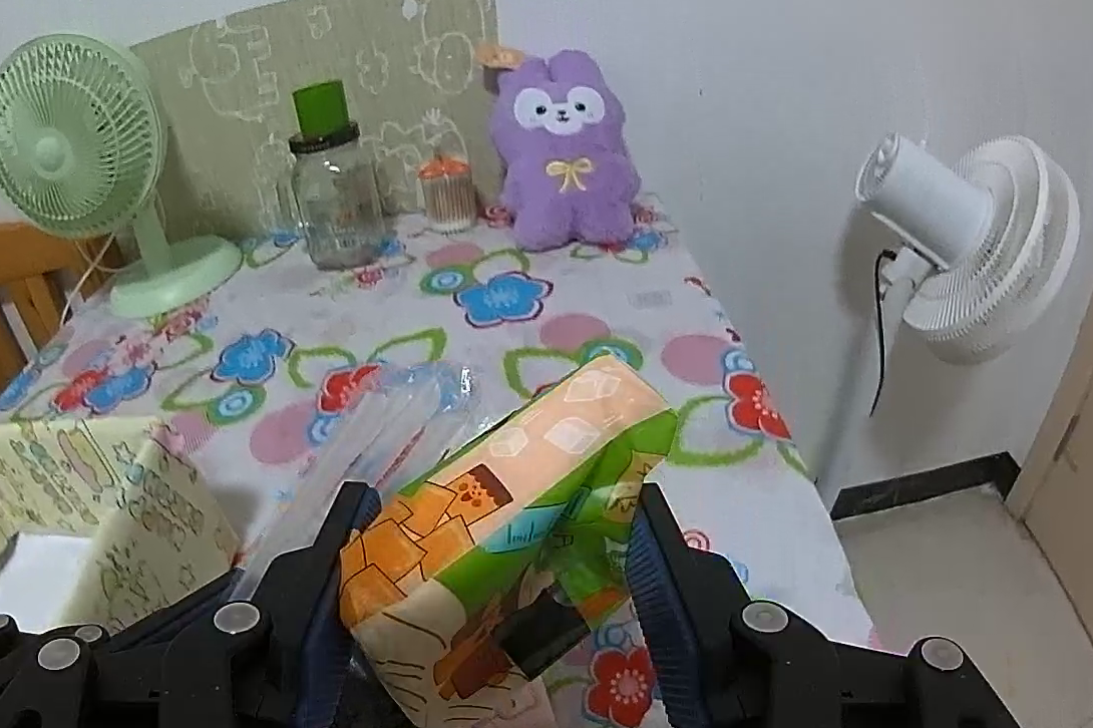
Starting your eye at the white floor fan at (986,228) in the image and moving it to the green desk fan at (72,127), does your gaze move right or left?
1. left
2. right
1
If you cut the photo in half but wanted to keep the white floor fan at (986,228), which half would you throw away, right or left?
1. left
2. right
1
If the purple plush bunny tows the green desk fan at (72,127) behind it, which way is the pair heading in the image, right or left?
1. left
2. right
2
